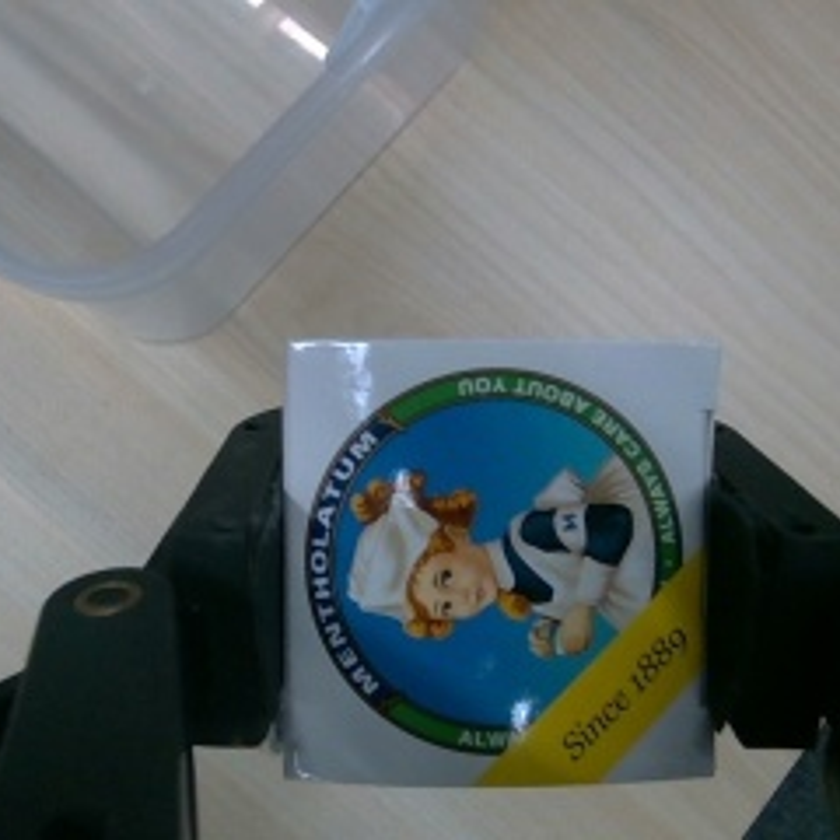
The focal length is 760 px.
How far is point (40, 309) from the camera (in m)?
0.25
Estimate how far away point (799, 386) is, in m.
0.29
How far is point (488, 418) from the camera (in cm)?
8.1
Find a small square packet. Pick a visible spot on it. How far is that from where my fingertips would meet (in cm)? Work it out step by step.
Where the fingertips would meet: pixel (472, 463), depth: about 11.2 cm
Small square packet: pixel (498, 463), depth: about 8.0 cm
Forward = object depth - fingertip depth = 8.0 - 11.2 = -3.2 cm
Right of the fingertips: about 0.0 cm
Down from the fingertips: about -0.2 cm
Distance = sqrt(forward^2 + right^2 + down^2) = sqrt((-3.2)^2 + 0.0^2 + (-0.2)^2) = 3.2 cm
